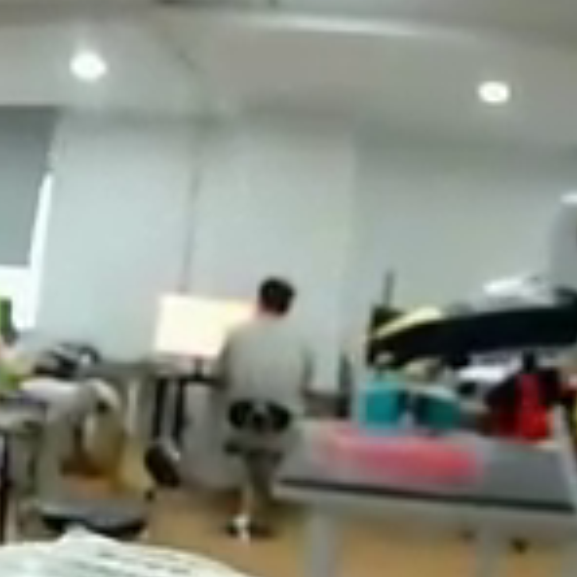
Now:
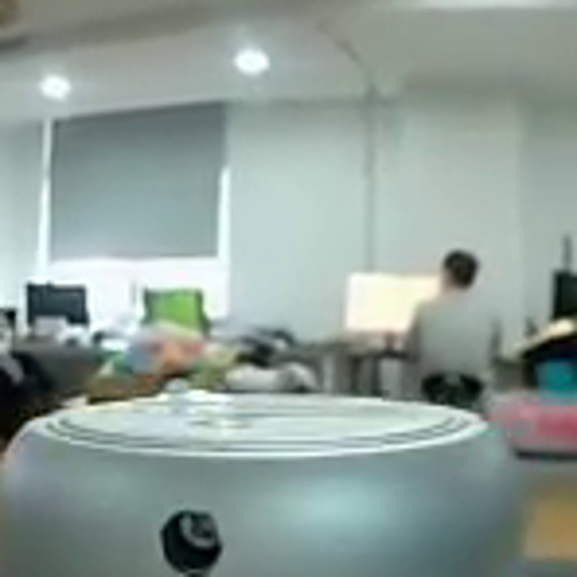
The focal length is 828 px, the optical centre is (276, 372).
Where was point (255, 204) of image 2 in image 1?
[74, 216]
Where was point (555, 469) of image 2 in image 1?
[371, 504]
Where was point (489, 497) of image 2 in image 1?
moved
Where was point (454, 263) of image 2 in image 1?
[269, 291]
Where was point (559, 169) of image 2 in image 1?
[389, 205]
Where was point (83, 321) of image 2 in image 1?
out of view
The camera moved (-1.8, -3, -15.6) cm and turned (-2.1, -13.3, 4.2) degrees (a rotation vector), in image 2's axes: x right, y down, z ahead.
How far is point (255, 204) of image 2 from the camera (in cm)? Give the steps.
Match in image 1: (74, 216)
Lens distortion: too large to triangulate
Depth by eye ≈ 510.1 cm
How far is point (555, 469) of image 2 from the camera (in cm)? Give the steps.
Match in image 1: (371, 504)
Lens distortion: too large to triangulate
Depth by eye ≈ 156.1 cm
